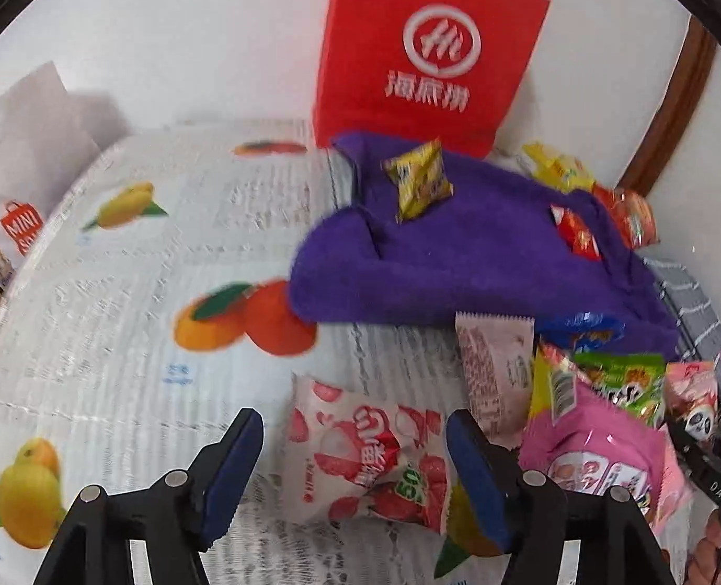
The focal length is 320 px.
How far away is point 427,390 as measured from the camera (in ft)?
0.53

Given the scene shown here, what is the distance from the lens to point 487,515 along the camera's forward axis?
65mm

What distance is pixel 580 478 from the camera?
89 mm

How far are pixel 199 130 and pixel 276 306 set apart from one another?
1.058 ft

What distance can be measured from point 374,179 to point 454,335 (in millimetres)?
166

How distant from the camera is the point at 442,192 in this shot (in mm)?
271

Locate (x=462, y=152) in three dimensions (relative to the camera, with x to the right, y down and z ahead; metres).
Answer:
(0.128, -0.179, 0.365)

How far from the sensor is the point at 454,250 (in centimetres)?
23.9

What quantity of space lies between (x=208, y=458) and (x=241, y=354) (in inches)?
3.44

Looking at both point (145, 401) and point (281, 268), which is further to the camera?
point (281, 268)

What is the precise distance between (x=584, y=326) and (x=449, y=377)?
0.09m

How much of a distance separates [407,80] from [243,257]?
0.25 metres

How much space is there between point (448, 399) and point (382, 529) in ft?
0.25

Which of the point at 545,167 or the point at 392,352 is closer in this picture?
the point at 392,352

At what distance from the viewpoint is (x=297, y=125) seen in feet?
1.26

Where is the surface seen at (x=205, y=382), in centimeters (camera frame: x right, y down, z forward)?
(-7.6, 4.2, 14.0)

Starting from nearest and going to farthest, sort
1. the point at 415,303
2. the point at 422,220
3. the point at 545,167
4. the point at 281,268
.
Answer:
the point at 415,303 < the point at 281,268 < the point at 422,220 < the point at 545,167

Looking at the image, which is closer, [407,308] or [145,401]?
[145,401]

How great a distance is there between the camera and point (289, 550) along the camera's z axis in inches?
3.76

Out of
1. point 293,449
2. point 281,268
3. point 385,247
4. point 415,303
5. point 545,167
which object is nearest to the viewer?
point 293,449

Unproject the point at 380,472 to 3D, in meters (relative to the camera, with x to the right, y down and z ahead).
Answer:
(0.009, 0.074, 0.118)

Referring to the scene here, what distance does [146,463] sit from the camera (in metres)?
0.11

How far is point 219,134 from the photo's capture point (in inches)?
13.32
